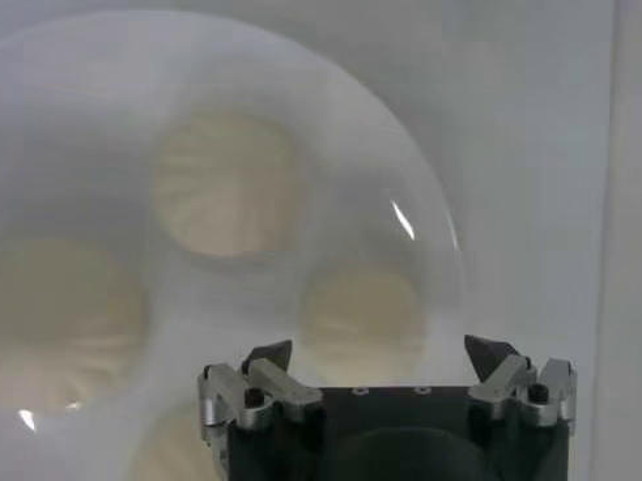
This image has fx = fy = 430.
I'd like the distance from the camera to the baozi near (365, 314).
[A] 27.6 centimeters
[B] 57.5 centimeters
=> A
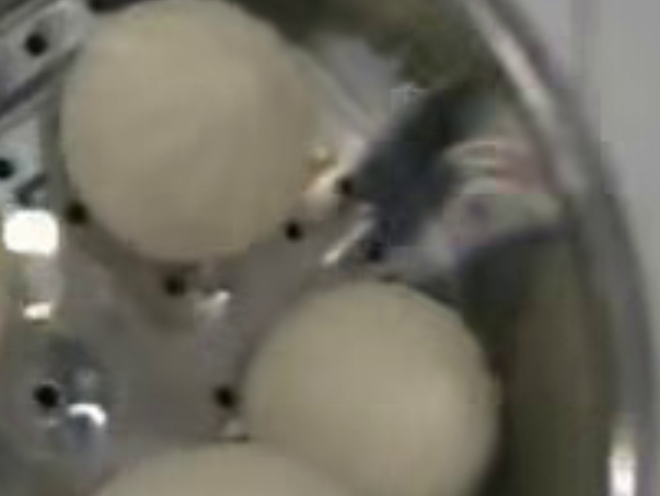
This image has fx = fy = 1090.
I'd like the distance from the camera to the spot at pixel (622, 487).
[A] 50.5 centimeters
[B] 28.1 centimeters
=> B
